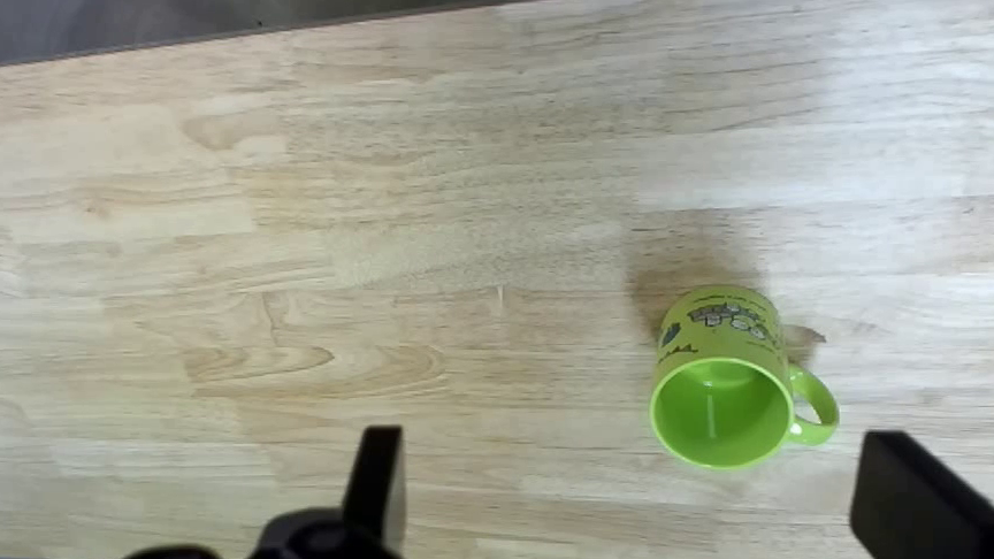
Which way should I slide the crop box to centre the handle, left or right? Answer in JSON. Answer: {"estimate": "right"}
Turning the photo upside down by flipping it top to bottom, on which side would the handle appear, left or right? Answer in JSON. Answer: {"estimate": "right"}
